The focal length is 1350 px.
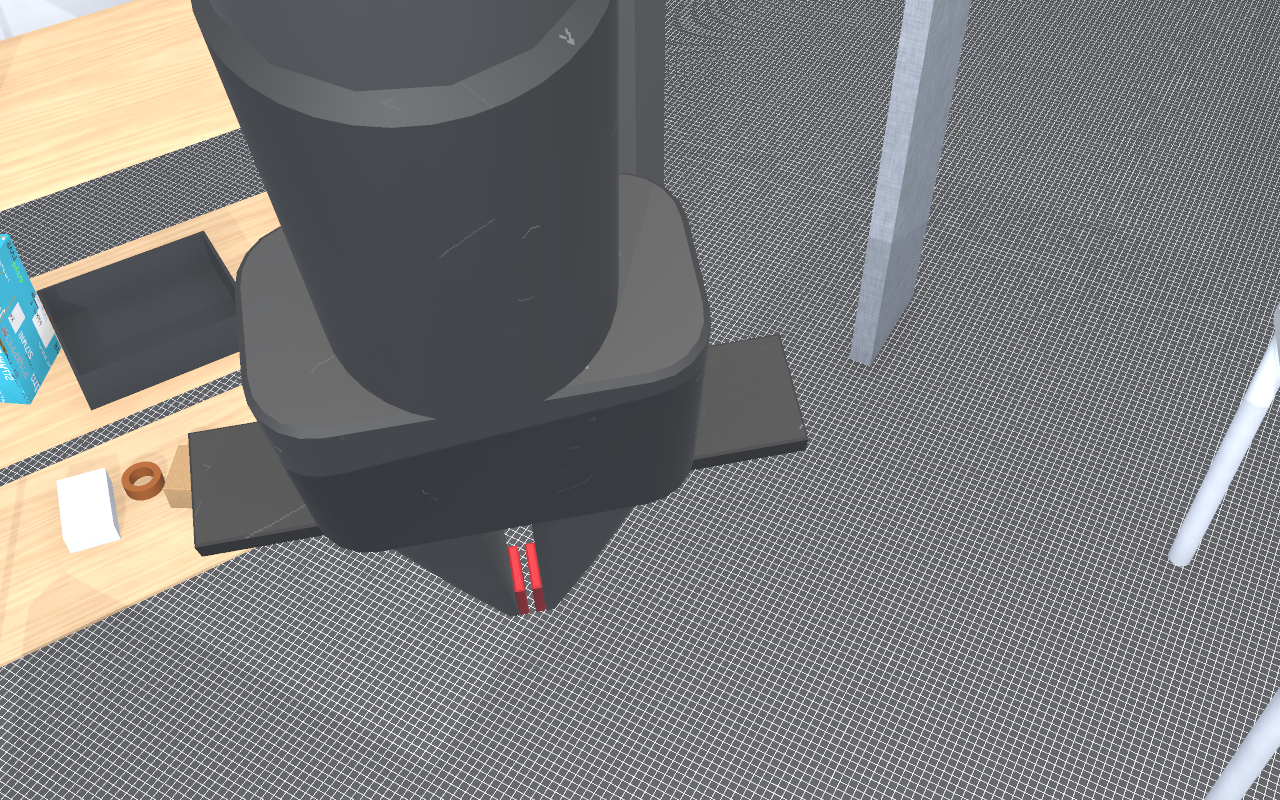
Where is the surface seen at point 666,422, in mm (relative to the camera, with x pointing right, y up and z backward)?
(4, -4, -219)

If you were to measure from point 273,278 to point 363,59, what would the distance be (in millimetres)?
88

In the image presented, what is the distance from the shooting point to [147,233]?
84.69 inches

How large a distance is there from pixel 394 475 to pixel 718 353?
0.076m

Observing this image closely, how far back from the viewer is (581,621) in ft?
5.437

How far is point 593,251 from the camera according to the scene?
0.175 metres

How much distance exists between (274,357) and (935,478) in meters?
1.668

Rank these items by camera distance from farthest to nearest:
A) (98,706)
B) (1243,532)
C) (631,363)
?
(1243,532), (98,706), (631,363)

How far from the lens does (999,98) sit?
7.816ft

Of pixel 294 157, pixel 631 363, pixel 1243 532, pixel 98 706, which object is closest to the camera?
pixel 294 157

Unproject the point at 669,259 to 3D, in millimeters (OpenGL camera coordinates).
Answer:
(5, 22, -212)

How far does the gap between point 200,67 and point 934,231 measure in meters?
1.193

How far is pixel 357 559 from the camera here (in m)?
1.722

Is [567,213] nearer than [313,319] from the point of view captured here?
Yes

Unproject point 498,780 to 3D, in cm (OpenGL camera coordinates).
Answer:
(-15.9, -42.8, -151.6)

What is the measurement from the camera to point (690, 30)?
253.3cm

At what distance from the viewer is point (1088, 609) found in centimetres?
166.4

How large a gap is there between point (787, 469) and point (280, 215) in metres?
1.674

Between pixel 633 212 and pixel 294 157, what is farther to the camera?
pixel 633 212

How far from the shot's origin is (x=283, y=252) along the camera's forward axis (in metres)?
0.211

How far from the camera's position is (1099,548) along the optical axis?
1.726 m

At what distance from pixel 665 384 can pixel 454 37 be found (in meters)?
0.088

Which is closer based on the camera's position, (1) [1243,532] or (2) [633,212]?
(2) [633,212]
